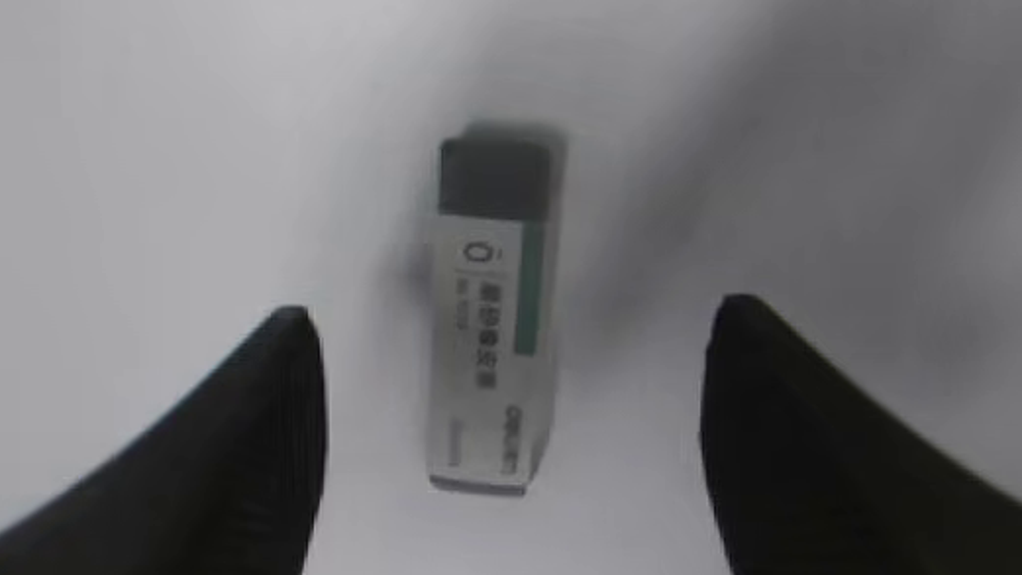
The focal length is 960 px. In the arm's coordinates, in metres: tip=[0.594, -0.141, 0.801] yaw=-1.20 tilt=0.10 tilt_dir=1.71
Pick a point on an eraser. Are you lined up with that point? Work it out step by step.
Eraser: at (489, 330)
Where the gripper would land: (524, 319)
Gap right in the image ≈ -0.005 m
Gap up in the image ≈ -0.002 m
Image right, in the arm's axes = (cos(yaw), sin(yaw)) = (cos(-1.20), sin(-1.20)) = (0.362, -0.932)
Image up, in the arm's axes = (-sin(yaw), cos(yaw)) = (0.932, 0.362)
Move = gap right * image right + gap up * image up = -0.005 * (0.362, -0.932) + (-0.002) * (0.932, 0.362) = (-0.004, 0.004) m
Target = tip + move = (0.594, -0.141) + (-0.004, 0.004) = (0.590, -0.137) m
Length of the move = sqrt((-0.004)^2 + 0.004^2) = 0.006 m
Lined up (within 0.02 m)? 0.006 < 0.02, so yes
